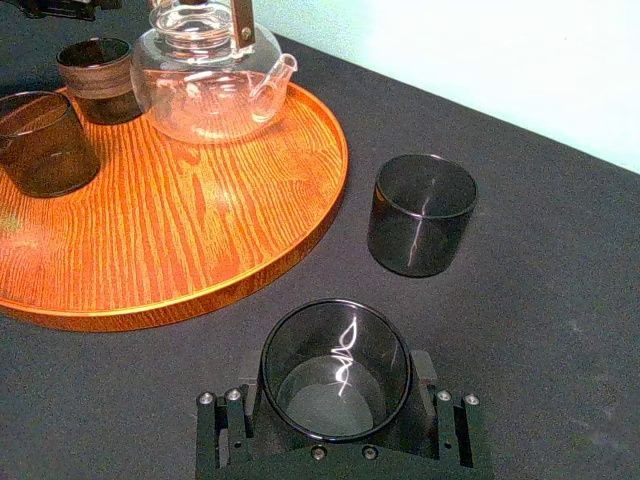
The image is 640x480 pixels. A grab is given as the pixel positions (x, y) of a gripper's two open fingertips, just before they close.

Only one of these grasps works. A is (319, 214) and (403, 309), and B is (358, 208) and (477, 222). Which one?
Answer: B

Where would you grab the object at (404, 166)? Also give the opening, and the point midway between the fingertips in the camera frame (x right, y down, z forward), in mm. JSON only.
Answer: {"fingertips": [[357, 200], [481, 231]], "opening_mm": 85, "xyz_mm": [65, -21, 268]}

